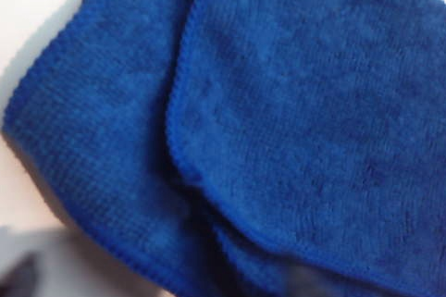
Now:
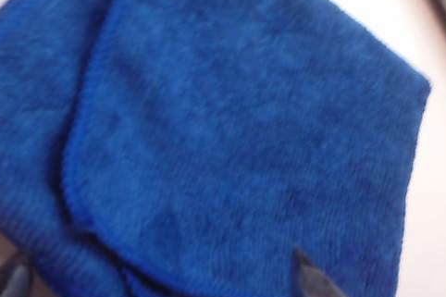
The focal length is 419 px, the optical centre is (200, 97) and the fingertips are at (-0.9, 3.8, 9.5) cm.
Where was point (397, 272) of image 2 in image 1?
out of view
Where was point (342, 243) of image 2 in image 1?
[419, 214]
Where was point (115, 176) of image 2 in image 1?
[208, 138]
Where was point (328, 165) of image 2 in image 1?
[406, 137]
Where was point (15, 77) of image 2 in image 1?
[117, 42]
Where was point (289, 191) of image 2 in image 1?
[366, 162]
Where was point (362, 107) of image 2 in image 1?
[439, 81]
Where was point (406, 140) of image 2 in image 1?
out of view
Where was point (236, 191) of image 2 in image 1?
[316, 160]
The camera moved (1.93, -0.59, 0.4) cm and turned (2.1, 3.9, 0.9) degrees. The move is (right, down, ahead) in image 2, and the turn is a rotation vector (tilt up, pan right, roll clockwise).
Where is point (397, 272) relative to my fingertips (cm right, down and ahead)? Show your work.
Match in image 1: out of view, so can't triangulate
Depth by eye ≈ 17.2 cm
Right of the camera = (x - centre x) * depth / focal length = (397 - 200) * 17.2 / 419 = 8.1 cm
Down from the camera = (y - centre y) * depth / focal length = (272 - 97) * 17.2 / 419 = 7.2 cm
From the fingertips = (right, down, depth) - fingertips = (8.1, 7.2, 17.2) - (-0.9, 3.8, 9.5) = (9.0, 3.4, 7.7) cm
Between the fingers? no
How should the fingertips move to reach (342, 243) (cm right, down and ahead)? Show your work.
Match in image 1: (419, 214)
Lens distortion: small
Without the rotation = (419, 214) rotated by (-2.1, -3.9, -0.9) degrees = (388, 223)
Parallax in x = 388 - 342 = 46 px
Pixels from centre = 388 - 200 = 188 px
Depth = (focal length * move right - pixels from centre * move ahead) / parallax = (419 * 1.93 - 188 * 0.4) / 46 = (808.67 - 75.2) / 46 = 733.47 / 46 = 15.9 cm
Right of the camera = (x - centre x) * depth / focal length = (342 - 200) * 15.9 / 419 = 5.4 cm
Down from the camera = (y - centre y) * depth / focal length = (243 - 97) * 15.9 / 419 = 5.5 cm
From the fingertips = (right, down, depth) - fingertips = (5.4, 5.5, 15.9) - (-0.9, 3.8, 9.5) = (6.3, 1.7, 6.4) cm
Between the fingers? no
